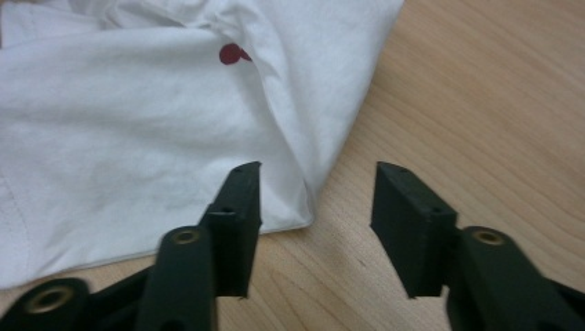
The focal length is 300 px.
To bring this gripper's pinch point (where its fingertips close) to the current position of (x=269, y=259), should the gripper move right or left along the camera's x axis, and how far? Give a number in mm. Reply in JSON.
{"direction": "left", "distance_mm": 20}

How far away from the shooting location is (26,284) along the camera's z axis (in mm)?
146

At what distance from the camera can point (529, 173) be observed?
6.39 inches

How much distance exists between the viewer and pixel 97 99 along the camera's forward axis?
16.7 centimetres

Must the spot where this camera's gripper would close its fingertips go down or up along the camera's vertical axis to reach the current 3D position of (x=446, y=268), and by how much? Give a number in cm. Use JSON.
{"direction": "down", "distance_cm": 1.9}

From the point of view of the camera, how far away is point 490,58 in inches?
7.55

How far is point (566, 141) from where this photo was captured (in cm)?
16.9

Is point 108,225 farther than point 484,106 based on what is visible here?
No

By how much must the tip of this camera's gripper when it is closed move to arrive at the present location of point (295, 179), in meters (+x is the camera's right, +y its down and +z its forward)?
(-0.007, 0.000, 0.016)

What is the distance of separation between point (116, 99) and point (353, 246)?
15.2cm

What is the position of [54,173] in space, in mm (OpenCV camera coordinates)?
(-130, 4, 162)

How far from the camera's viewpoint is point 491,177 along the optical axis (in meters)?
0.162

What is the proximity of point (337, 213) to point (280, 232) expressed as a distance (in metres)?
0.031

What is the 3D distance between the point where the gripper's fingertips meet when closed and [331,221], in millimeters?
48

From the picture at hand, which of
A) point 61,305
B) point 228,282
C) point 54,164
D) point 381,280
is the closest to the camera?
point 61,305

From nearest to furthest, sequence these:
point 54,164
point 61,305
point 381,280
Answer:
point 61,305 < point 381,280 < point 54,164

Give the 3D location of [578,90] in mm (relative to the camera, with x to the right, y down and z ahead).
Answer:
(175, -46, 182)

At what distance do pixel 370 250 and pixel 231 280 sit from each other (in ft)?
0.307

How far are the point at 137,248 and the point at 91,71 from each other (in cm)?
10.4

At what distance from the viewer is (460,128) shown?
0.173m

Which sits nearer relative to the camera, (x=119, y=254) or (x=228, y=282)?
(x=228, y=282)

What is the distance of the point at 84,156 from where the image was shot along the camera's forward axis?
16.5cm

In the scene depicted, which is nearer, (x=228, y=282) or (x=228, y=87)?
(x=228, y=282)

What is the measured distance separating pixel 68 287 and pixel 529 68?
0.813 ft

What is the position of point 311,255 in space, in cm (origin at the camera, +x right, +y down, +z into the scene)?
(0.9, 4.5, 14.8)

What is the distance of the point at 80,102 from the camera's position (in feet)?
0.548
